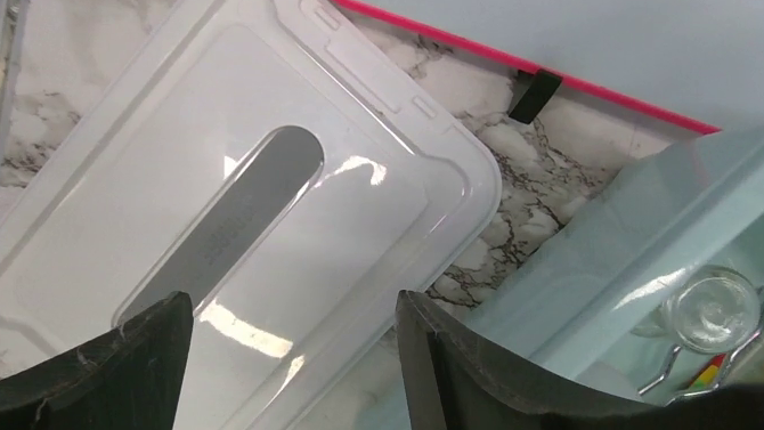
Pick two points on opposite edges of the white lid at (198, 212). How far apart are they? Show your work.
Actual span ≈ 21.9 cm
Opposite edges: (90, 113), (357, 357)
Apparent span = √((357 - 90)² + (357 - 113)²) = 362 px
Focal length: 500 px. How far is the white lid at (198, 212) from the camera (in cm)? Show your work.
Distance from the camera = focal length × actual span / apparent span = 500 × 21.9 / 362 = 30.2 cm
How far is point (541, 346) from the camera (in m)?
0.158
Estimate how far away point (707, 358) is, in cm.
29.1
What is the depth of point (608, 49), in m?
0.239
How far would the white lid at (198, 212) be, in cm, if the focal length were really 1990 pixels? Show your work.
Distance from the camera = focal length × actual span / apparent span = 1990 × 21.9 / 362 = 120.4 cm
